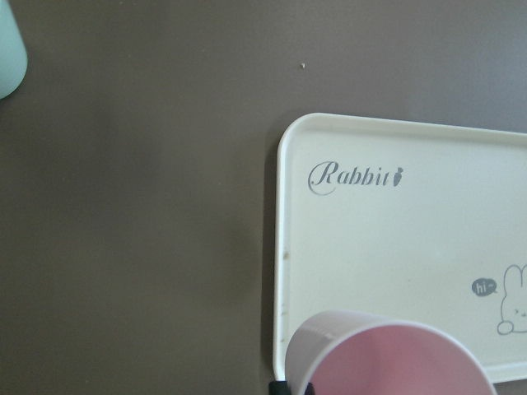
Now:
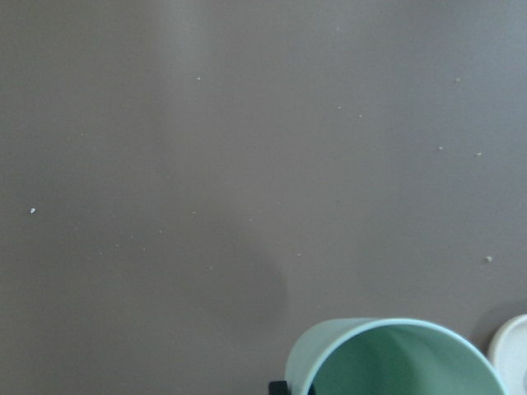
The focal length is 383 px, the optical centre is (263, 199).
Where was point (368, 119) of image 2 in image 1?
out of view
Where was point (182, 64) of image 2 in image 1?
out of view
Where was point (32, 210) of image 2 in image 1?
out of view
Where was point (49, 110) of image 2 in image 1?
out of view
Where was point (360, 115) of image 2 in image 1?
out of view
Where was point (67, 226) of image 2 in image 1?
out of view
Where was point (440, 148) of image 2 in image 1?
out of view
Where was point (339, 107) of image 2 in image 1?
out of view
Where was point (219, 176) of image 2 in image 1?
out of view
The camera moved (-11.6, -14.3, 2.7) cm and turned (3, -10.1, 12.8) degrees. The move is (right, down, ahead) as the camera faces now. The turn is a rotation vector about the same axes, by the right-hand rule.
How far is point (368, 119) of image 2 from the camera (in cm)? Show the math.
In image 1: out of view, so can't triangulate
Depth ≈ 29.0 cm
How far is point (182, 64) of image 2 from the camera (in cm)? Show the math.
In image 1: out of view, so can't triangulate
Depth ≈ 28.5 cm
